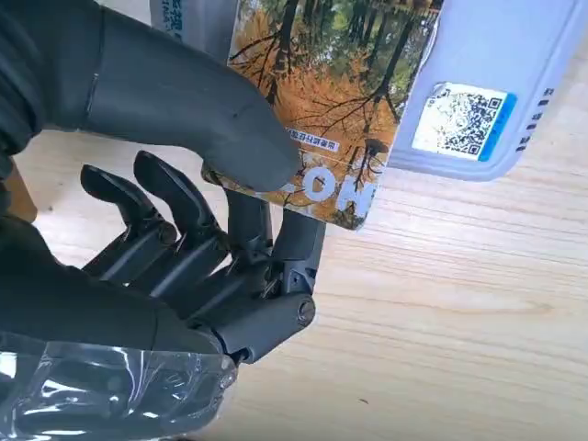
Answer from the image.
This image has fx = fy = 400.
[request] Any idea how far the surface at column 444, row 196 is from the white sensor at column 490, row 84? Use a full sentence.
[reply] The segment joining the surface at column 444, row 196 and the white sensor at column 490, row 84 has a length of 2.4 inches.
[request] Hey, which is nearer the camera, the white sensor at column 490, row 84 or the surface at column 571, row 152? Use a full sentence.
[reply] In this photo, of the white sensor at column 490, row 84 and the surface at column 571, row 152, the one closer to the camera is the white sensor at column 490, row 84.
[request] Between the surface at column 76, row 255 and the surface at column 571, row 152, what's the distance? Use a full sentence.
[reply] The direct distance between the surface at column 76, row 255 and the surface at column 571, row 152 works out to 9.8 inches.
[request] How much farther than the surface at column 444, row 196 is the surface at column 582, row 378 from the camera? Use a full sentence.
[reply] The extra depth of the surface at column 582, row 378 over the surface at column 444, row 196 is 2.1 inches.
[request] Judging from the image, how far is the surface at column 468, row 96 from the surface at column 490, row 229? Use a full sentence.
[reply] Going straight from the surface at column 468, row 96 to the surface at column 490, row 229 covers 3.1 inches.
[request] Tell me if the surface at column 486, row 400 is nearer to the camera than 13 inches. True or false?
[reply] True
[request] In terms of distance from the camera, by what margin does the surface at column 76, row 255 exceed the surface at column 468, row 96? Use a full sentence.
[reply] The offset in depth of the surface at column 76, row 255 relative to the surface at column 468, row 96 is 4.4 inches.
[request] What's the distance to the surface at column 490, row 229 from the camera position? Use a full sentence.
[reply] The depth of the surface at column 490, row 229 is 6.8 inches.
